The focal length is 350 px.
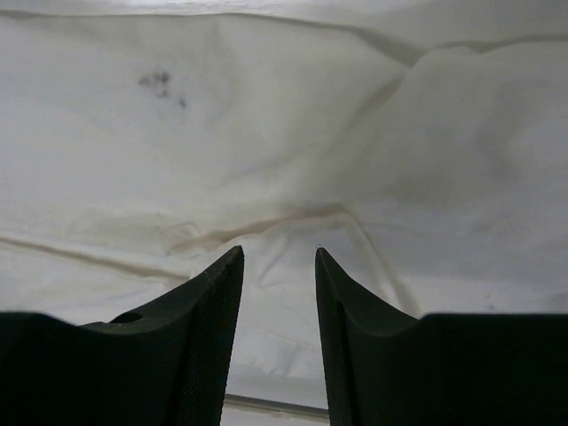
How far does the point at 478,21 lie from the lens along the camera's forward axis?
0.422 ft

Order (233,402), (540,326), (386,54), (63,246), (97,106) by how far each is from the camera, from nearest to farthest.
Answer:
(540,326)
(386,54)
(97,106)
(63,246)
(233,402)

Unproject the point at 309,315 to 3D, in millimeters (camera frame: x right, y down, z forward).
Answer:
(12, 71, 235)

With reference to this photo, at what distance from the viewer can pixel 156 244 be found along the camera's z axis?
0.718 ft

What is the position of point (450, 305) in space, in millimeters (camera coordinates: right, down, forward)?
(97, 58, 212)

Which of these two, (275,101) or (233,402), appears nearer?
(275,101)

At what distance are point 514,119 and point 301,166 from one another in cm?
9.5

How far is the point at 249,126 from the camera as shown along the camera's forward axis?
16.3 centimetres

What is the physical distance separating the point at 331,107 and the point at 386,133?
0.091 ft

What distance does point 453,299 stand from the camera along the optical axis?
0.21 meters

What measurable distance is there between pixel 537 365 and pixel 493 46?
5.47 inches

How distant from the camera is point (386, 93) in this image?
149 mm

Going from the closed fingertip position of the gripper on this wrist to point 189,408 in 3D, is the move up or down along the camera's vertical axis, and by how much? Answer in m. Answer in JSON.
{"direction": "down", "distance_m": 0.024}

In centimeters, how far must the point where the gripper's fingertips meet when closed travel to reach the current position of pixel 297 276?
6.6

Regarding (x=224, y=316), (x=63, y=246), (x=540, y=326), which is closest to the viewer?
(x=540, y=326)

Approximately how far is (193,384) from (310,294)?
0.15m

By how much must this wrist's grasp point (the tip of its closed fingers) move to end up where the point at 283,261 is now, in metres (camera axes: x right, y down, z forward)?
(0.001, 0.011, 0.057)

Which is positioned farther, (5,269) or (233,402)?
(233,402)

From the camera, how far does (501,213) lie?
0.17 meters

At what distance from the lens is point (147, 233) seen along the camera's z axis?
214 mm

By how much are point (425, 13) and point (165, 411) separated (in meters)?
0.15

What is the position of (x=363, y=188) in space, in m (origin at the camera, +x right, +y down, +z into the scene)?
(0.036, -0.011, 0.177)

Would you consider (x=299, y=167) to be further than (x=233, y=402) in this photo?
No

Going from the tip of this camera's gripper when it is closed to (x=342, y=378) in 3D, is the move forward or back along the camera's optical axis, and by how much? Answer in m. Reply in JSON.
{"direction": "back", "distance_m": 0.077}

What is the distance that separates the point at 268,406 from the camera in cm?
32.2

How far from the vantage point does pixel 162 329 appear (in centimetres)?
6.6

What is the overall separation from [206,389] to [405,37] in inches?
5.51
